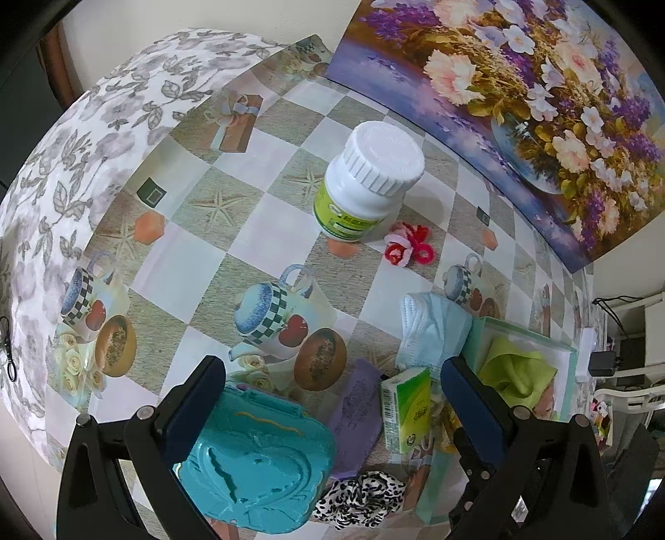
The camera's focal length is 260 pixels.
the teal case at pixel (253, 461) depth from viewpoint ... 9 cm
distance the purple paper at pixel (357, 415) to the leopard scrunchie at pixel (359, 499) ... 8 cm
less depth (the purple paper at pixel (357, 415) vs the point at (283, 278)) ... the purple paper at pixel (357, 415)
